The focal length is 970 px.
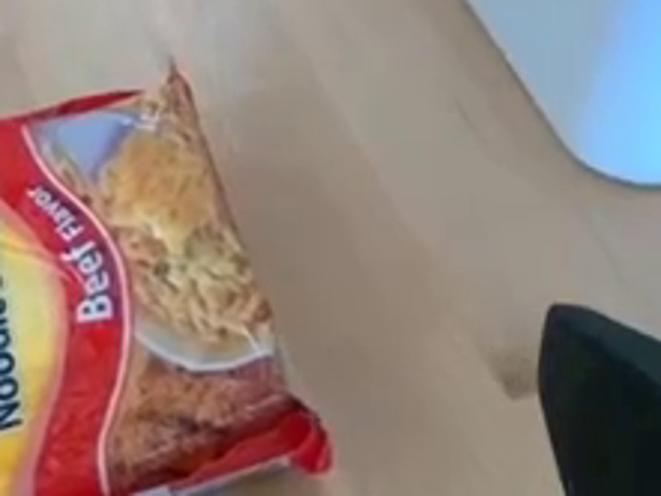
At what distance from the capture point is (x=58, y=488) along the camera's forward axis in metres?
0.213

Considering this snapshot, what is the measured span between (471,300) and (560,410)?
174 mm

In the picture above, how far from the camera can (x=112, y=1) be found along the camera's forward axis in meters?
0.360

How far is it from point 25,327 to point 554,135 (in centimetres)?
17.5

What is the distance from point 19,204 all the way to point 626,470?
0.201m

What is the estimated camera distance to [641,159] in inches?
11.64

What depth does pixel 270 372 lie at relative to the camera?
23.2 centimetres

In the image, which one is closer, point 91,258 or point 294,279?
point 91,258

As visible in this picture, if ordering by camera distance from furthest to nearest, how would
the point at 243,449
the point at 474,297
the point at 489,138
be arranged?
the point at 489,138 → the point at 474,297 → the point at 243,449

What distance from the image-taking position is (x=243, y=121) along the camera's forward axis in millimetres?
321

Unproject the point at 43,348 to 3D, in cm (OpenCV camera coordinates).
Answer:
(-7.1, 2.5, 23.2)

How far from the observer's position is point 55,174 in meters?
0.264

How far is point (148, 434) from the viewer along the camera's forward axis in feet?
0.724

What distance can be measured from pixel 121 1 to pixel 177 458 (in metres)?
0.204

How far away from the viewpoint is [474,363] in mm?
267

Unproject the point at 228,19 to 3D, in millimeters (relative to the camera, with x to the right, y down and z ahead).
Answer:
(-38, -84, 353)

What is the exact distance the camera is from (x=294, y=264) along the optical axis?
286 millimetres

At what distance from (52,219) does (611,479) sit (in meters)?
0.190

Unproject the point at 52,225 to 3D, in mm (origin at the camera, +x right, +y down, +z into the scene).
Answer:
(-75, -6, 254)

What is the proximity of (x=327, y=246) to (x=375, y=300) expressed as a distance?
23mm

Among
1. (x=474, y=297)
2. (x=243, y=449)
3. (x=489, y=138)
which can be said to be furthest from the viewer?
(x=489, y=138)

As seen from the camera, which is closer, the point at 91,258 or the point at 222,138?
the point at 91,258
